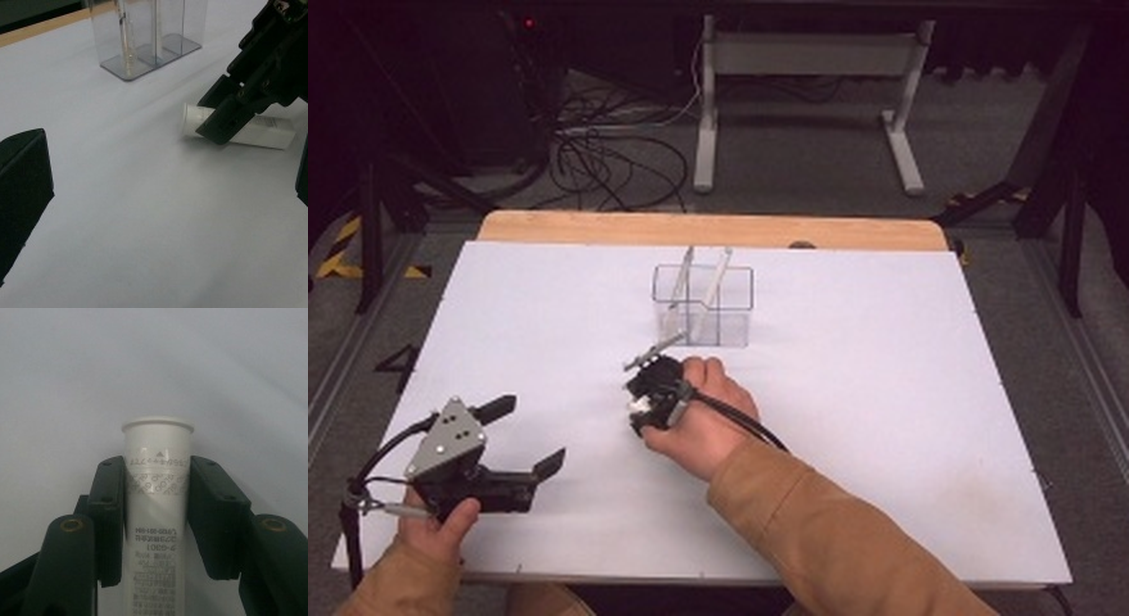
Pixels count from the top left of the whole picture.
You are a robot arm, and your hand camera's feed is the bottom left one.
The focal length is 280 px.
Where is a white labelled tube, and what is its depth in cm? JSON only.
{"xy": [158, 501], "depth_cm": 8.3}
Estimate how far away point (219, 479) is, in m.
0.080
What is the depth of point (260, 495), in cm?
11.5
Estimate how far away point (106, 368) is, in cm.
13.8
